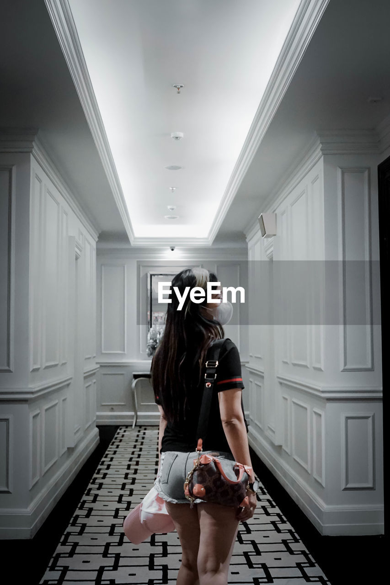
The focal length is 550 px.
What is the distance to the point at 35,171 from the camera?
3615mm

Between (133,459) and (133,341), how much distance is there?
9.06 ft

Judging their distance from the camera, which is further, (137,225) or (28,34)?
(137,225)

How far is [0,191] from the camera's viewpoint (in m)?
3.46

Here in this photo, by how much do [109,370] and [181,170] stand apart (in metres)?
3.60

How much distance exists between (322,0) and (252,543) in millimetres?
2836

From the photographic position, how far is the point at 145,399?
7.96m

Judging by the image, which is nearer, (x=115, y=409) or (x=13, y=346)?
(x=13, y=346)

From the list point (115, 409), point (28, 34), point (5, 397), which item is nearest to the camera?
point (28, 34)

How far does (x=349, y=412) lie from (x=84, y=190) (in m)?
2.98

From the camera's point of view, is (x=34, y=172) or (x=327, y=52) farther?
(x=34, y=172)

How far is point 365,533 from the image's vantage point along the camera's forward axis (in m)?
3.36

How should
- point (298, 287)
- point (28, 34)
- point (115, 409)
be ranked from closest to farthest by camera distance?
point (28, 34) < point (298, 287) < point (115, 409)

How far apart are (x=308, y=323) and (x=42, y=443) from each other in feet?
6.65

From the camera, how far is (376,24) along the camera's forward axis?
233 centimetres

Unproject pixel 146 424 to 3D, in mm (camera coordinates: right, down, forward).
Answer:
(-686, 1874, 7777)

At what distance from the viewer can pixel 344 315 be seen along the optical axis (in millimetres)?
3488

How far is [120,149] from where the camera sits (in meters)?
4.82

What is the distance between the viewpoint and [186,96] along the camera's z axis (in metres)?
3.81

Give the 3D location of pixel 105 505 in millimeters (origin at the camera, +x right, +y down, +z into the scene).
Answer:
(-643, 1539, 3963)

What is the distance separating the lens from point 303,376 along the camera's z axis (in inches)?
159

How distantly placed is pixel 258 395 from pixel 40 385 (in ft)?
10.1

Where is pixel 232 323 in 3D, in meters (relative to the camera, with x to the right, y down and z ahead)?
(0.55, 0.45, 8.03)
